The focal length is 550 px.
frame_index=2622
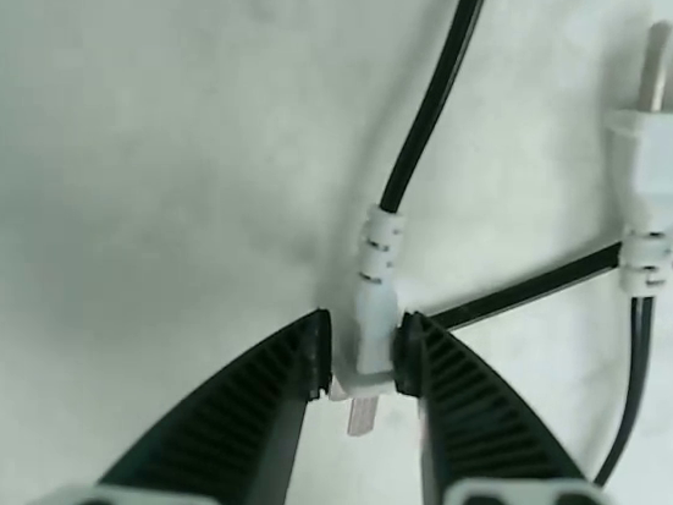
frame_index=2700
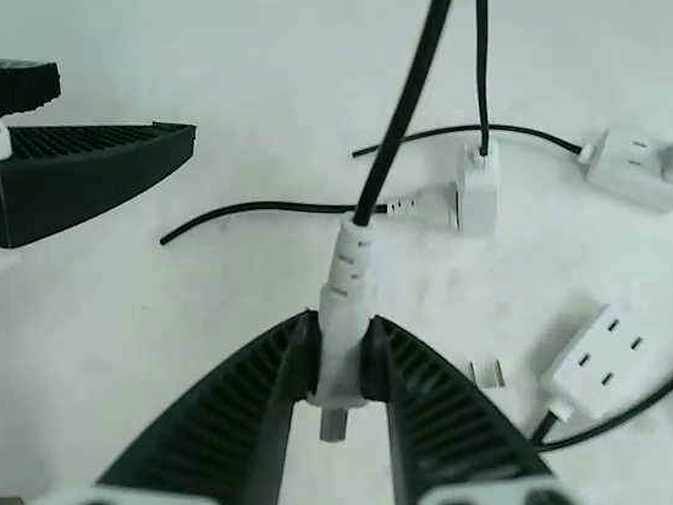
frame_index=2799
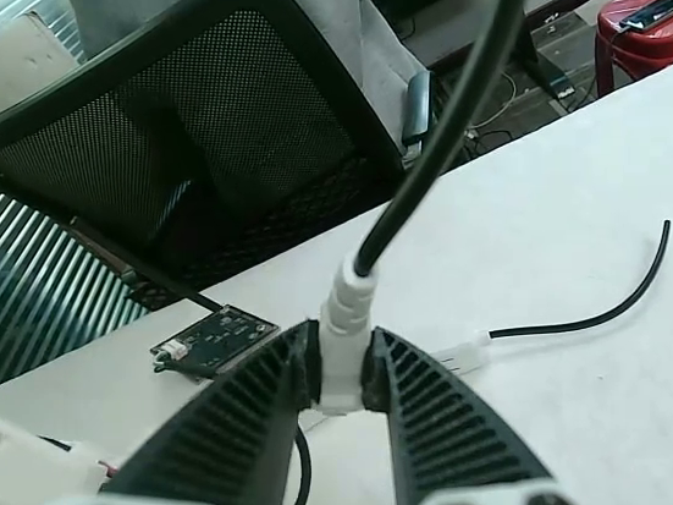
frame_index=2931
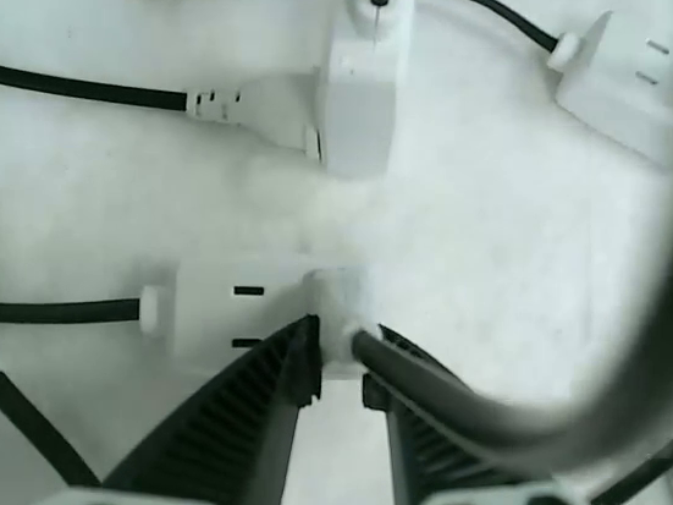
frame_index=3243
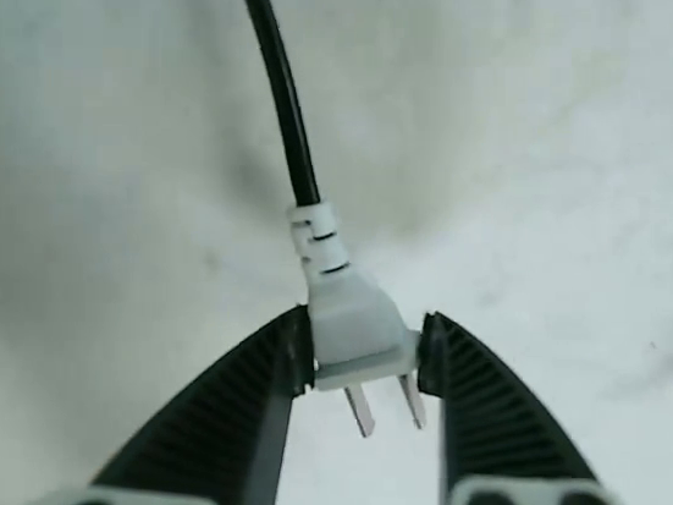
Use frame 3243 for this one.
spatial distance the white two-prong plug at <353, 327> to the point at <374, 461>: 2.9 inches
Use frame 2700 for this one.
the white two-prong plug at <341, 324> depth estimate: 5.0 inches
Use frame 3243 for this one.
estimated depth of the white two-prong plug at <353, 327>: 4.7 inches
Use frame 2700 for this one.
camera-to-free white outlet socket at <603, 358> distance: 10.2 inches
